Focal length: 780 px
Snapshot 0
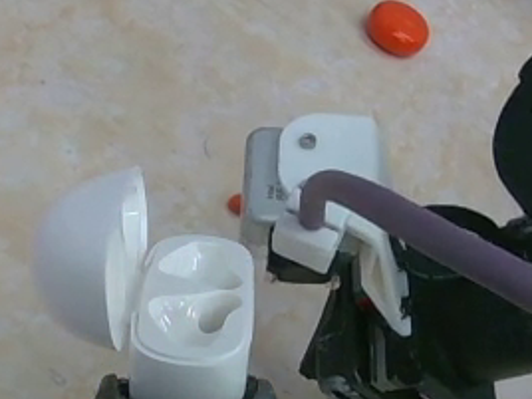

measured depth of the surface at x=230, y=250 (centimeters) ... 13.8
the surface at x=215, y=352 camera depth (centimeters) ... 11.9
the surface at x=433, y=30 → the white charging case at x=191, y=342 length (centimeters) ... 59.1
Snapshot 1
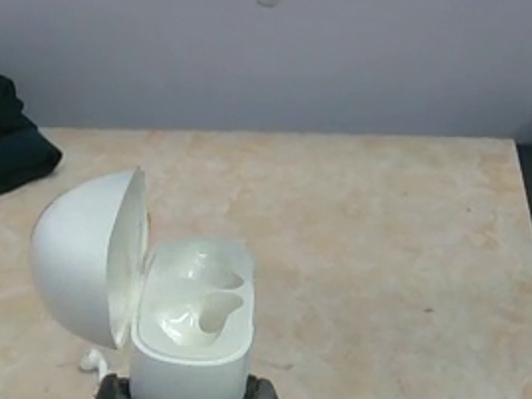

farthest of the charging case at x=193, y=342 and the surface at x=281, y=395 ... surface at x=281, y=395
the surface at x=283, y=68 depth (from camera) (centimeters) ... 84.8
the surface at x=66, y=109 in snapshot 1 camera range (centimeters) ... 90.7
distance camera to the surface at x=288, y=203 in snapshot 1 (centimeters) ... 71.1
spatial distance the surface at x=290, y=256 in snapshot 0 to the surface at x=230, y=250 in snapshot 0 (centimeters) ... 10.0
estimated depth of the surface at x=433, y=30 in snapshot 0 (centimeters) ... 67.1
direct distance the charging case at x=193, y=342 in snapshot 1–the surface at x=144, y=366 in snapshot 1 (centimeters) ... 0.9
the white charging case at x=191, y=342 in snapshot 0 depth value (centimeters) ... 12.1
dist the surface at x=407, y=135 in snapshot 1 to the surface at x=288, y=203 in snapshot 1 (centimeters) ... 21.5
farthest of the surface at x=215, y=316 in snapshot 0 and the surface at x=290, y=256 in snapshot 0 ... surface at x=290, y=256 in snapshot 0
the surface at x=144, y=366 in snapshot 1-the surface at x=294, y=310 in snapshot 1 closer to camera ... surface at x=144, y=366 in snapshot 1
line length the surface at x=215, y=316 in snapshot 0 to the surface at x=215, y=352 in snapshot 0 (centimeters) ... 0.9
